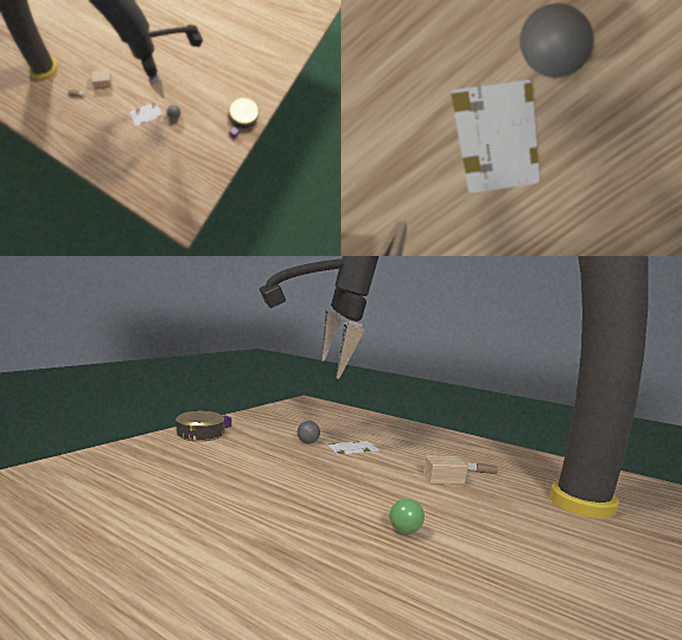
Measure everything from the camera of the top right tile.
Which way should the end effector shift to line up with the ball, left or right? Reply in plain English.
Right, judging by the image.
Where does the card sit, left or right, with respect to the gripper? Reply in plain English.
Pretty sure it's left.
Is the ball beyond where the jaws end up after a 10 inches advance along their pointing direction? Write 1 for yes and 0 for no.
0
How far away along the pointing direction is the card from the gripper fingertips? Reply in plain English.
5.2 inches ahead.
